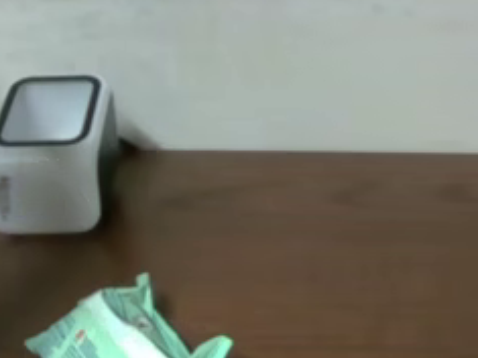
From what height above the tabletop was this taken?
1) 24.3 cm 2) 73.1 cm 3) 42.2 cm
1
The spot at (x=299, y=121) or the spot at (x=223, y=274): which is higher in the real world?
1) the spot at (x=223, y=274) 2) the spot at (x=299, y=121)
2
